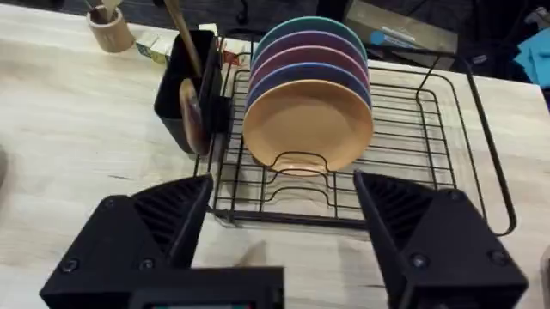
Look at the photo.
**Question:** How broad is the tan bowl seen at x=310, y=117? Answer in millimeters.
**Answer:** 174 mm

**Question:** Does the plate seen at x=304, y=54 or the rack seen at x=421, y=153 sit farther from the camera?
**Answer:** The rack

**Question:** distance camera the black utensil holder seen at x=215, y=107
Answer in millimeters.
**Answer:** 479 mm

**Question:** Please report the distance between the lens and the tan bowl seen at x=310, y=117. Answer in millimeters.
**Answer:** 426 mm

